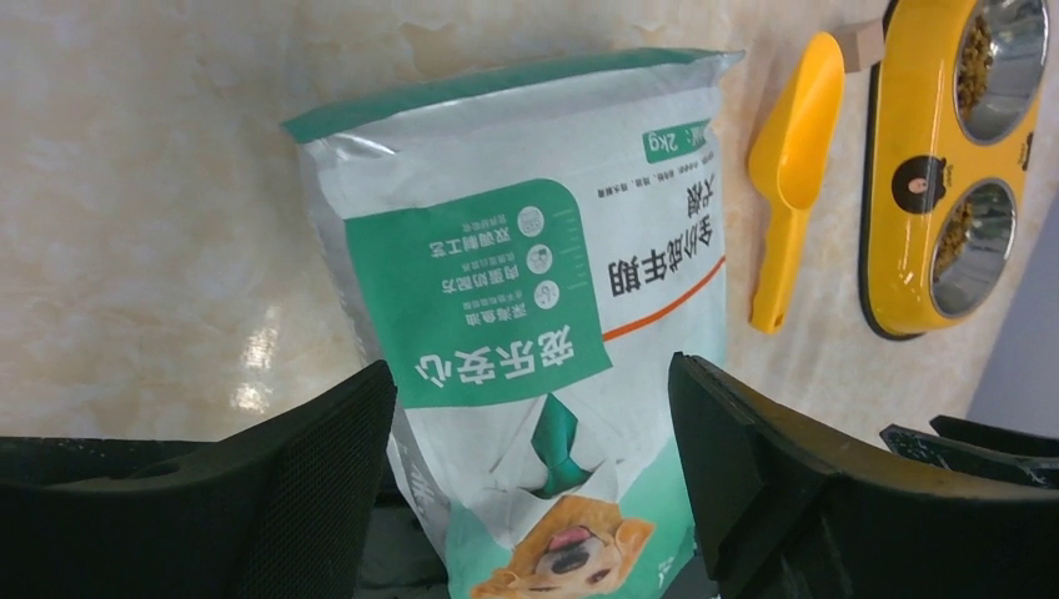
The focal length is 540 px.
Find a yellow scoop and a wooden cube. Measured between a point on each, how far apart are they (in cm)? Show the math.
Yellow scoop: pixel (788, 152), depth ≈ 38.4 cm
Wooden cube: pixel (858, 38), depth ≈ 40.3 cm
Gap in the image plane ≈ 11.2 cm
Depth gap = 40.3 - 38.4 = 1.9 cm
Straight-line distance = √(gap in the image plane² + depth gap²) = √(11.2² + 1.9²) = 11.4 cm
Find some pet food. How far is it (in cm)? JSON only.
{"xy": [512, 186], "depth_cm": 21.6}
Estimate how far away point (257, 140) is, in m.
0.274
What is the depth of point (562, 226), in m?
0.230
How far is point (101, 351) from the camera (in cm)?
26.7
